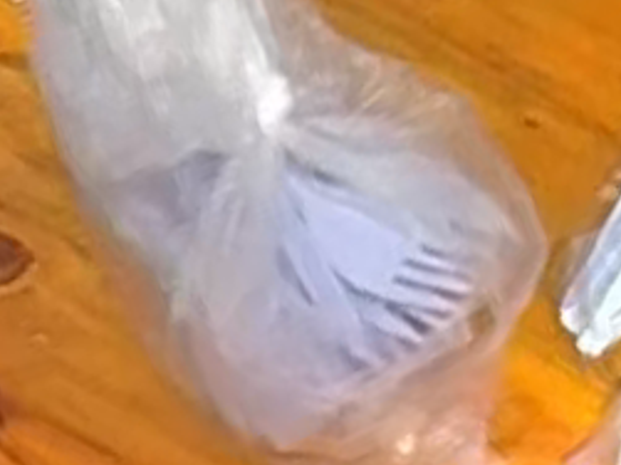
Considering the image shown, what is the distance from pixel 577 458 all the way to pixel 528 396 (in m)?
0.02

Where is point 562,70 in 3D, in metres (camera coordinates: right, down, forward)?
(0.089, -0.057, 0.536)

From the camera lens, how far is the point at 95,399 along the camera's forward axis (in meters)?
0.44

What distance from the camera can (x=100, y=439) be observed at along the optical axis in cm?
43.3

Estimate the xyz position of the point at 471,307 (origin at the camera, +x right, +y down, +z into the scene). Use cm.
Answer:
(4.4, 2.1, 42.0)

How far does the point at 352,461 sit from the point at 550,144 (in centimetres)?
14.6

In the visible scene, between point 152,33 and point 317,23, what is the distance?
0.08 metres

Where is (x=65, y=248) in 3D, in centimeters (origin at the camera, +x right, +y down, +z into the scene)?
(-7.8, 0.5, 46.4)

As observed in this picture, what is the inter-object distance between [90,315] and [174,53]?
0.09 m

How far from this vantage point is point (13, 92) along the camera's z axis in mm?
496

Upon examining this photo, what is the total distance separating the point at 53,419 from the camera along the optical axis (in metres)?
0.43

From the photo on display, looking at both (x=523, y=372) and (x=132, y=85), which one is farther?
(x=523, y=372)

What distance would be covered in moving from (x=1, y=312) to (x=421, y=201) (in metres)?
0.13

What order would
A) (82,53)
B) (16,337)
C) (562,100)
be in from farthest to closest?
(562,100) > (16,337) > (82,53)

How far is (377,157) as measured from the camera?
0.44 metres

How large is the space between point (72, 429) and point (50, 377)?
18mm

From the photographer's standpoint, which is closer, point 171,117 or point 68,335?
point 171,117

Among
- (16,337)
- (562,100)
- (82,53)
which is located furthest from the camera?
(562,100)

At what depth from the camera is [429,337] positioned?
42.0 cm

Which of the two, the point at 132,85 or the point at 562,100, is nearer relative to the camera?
the point at 132,85

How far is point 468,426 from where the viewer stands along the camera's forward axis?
42.9 centimetres

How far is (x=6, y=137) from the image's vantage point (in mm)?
487

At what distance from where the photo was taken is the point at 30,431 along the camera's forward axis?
17.04 inches
